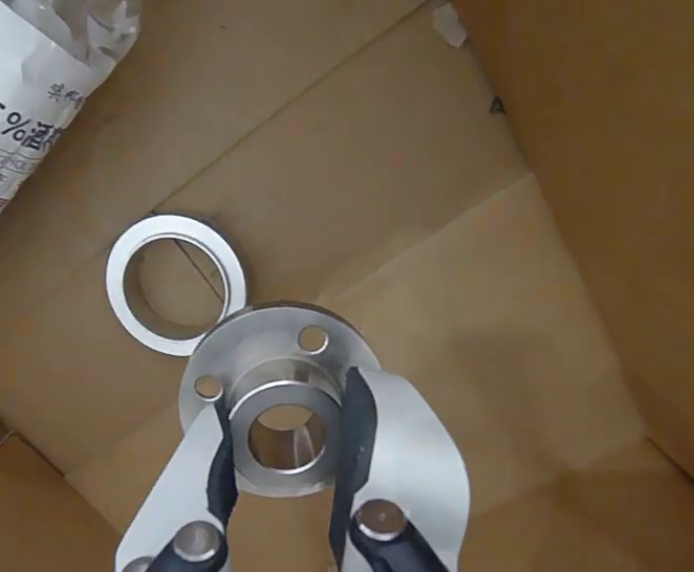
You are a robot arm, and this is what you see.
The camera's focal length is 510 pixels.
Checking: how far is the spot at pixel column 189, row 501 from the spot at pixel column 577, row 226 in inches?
around 5.6 in
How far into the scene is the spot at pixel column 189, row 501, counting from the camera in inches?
around 3.5 in
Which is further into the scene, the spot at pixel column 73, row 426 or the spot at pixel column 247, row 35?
the spot at pixel column 73, row 426
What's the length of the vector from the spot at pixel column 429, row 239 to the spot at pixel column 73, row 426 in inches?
around 6.5 in
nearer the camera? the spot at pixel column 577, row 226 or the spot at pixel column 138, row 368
the spot at pixel column 577, row 226
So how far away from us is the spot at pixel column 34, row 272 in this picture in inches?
around 7.1 in
